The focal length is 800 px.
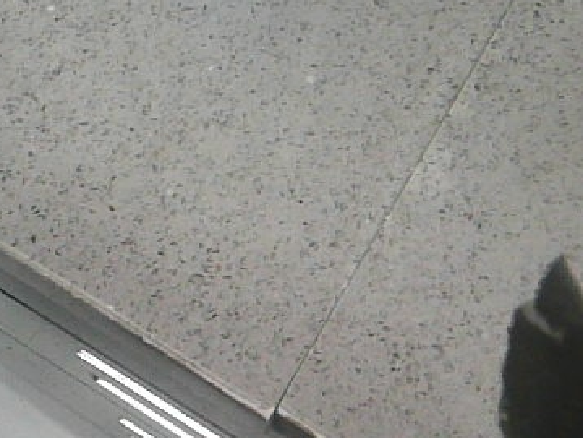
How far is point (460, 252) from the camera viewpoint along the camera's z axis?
341 mm

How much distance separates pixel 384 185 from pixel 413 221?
0.065ft

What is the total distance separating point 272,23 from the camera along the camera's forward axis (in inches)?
15.12

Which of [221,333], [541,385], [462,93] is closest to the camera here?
[541,385]

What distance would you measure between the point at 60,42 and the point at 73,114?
0.136 feet

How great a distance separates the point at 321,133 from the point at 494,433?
14.0 centimetres

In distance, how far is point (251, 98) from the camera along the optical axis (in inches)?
14.40

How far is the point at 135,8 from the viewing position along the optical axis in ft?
1.256

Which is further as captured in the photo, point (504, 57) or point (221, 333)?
point (504, 57)

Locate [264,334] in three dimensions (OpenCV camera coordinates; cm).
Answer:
(-1.1, 4.6, 32.0)

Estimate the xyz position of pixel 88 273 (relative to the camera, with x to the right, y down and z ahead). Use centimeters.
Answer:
(-8.4, 2.2, 32.5)

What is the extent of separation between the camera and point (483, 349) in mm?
325

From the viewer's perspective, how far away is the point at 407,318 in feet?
1.074

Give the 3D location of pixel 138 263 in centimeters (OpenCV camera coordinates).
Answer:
(-6.3, 1.9, 32.8)

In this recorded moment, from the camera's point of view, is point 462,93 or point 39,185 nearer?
point 39,185

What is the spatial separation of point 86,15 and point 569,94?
231 millimetres

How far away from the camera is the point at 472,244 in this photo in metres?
0.343

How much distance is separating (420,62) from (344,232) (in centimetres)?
9.7

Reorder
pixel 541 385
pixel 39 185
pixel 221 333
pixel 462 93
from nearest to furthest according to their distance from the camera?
pixel 541 385 → pixel 221 333 → pixel 39 185 → pixel 462 93

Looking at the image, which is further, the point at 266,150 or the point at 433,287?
the point at 266,150

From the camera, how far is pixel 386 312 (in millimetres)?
328

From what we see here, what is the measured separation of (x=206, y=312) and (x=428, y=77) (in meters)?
0.153

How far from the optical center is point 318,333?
322 mm
